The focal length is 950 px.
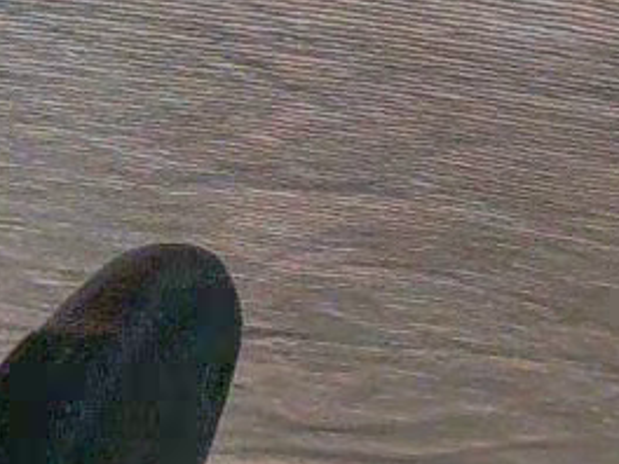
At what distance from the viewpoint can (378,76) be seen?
208mm

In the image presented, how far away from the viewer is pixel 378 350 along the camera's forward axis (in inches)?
10.11

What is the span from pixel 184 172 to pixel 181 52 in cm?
3.2

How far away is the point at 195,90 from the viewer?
8.62 inches

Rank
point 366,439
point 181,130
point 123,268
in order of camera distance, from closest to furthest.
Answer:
1. point 123,268
2. point 181,130
3. point 366,439

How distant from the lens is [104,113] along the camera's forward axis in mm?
228

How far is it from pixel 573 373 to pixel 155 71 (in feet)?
0.430

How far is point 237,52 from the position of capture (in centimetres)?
21.1

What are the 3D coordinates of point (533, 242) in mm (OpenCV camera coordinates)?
(54, 3, 225)

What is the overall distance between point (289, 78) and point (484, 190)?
0.169 ft

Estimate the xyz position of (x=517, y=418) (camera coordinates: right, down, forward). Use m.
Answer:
(0.059, 0.053, 0.262)

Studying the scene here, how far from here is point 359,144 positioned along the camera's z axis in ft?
0.717

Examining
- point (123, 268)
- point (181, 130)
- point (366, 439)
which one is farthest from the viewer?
point (366, 439)

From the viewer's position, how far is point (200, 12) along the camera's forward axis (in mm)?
208

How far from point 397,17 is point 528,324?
3.51 inches

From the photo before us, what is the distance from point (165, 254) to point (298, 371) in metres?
0.176

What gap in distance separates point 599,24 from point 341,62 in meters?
0.056

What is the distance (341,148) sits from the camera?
221 millimetres

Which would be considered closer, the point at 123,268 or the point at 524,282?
the point at 123,268

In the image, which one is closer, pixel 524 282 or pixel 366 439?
pixel 524 282

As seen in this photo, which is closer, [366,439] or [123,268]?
[123,268]

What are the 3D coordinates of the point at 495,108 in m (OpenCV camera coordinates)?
(0.041, -0.027, 0.206)

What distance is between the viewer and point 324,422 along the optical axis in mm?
279
